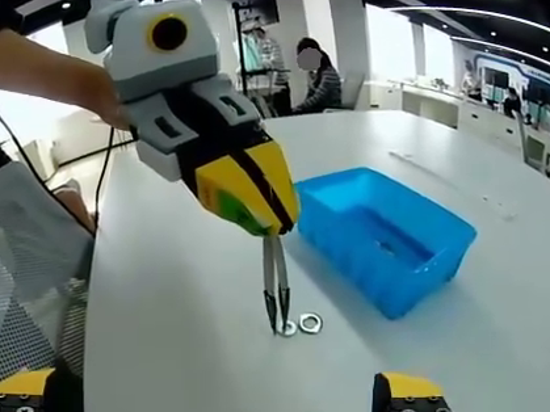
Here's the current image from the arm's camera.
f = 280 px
Is the point at (243,272) out past 600 mm from the camera?
no
the depth at the blue plastic container at (390,243) (mm)? Tell me briefly.
282 mm from the camera.
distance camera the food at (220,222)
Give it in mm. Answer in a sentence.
The camera can't see the food from here.
